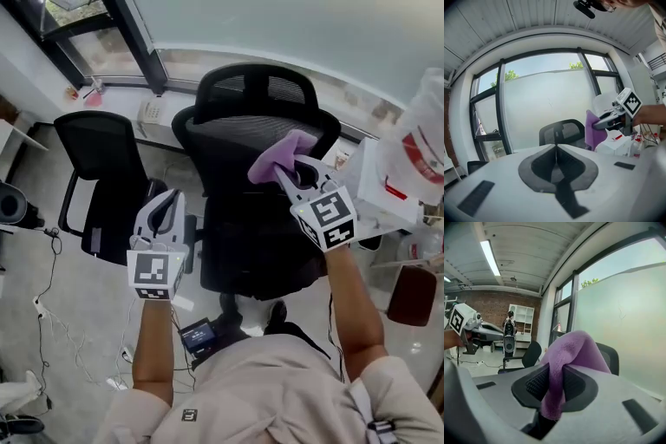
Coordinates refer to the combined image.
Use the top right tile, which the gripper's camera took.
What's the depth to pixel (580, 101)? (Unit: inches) 41.9 in
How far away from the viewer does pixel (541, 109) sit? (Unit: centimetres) 101.3 cm
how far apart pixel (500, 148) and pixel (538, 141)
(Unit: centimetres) 85.5 cm
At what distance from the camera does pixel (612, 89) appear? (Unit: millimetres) 1166 mm
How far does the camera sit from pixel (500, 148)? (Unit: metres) 0.953 m
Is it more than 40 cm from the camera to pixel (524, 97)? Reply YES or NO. YES
